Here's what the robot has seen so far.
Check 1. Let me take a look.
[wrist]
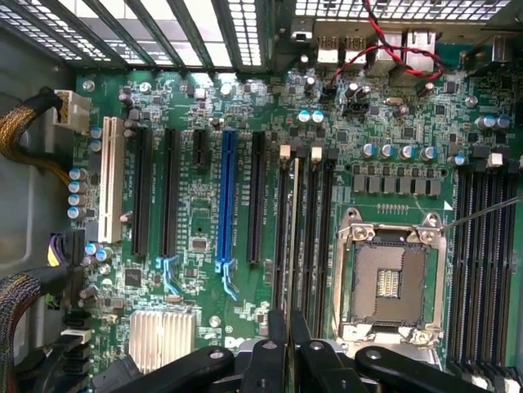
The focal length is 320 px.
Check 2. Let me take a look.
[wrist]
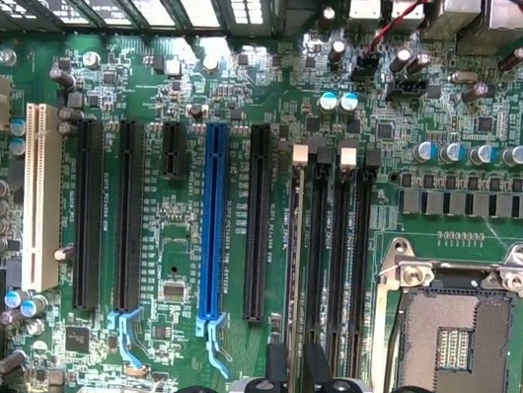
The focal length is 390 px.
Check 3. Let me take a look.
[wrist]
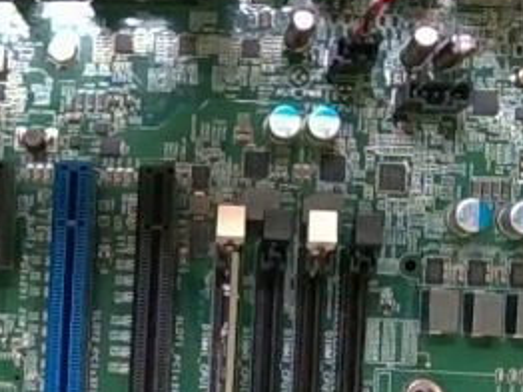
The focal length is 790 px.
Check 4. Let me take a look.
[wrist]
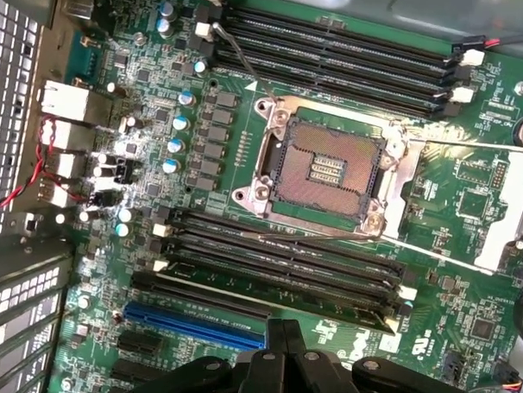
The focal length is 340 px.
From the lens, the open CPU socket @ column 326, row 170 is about 8.2 inches away.
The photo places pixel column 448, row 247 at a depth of 8.2 inches.
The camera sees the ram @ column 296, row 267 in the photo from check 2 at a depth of 7.2 inches.
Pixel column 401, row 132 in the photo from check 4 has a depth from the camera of 8.0 inches.
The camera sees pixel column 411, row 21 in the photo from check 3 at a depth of 8.2 inches.
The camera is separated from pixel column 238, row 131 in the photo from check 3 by 7.9 inches.
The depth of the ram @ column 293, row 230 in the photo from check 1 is 8.9 inches.
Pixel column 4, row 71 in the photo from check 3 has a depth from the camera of 7.8 inches.
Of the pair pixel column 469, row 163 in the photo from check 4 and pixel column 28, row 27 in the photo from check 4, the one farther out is pixel column 469, row 163 in the photo from check 4.
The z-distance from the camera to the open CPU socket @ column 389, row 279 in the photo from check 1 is 8.9 inches.
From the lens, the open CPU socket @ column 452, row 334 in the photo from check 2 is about 7.0 inches away.
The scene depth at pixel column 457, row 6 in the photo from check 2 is 6.1 inches.
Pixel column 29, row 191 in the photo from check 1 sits 8.0 inches from the camera.
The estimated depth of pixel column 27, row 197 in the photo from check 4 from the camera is 7.4 inches.
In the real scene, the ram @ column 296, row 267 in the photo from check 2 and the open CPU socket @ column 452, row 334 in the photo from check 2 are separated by 3.2 inches, point to point.
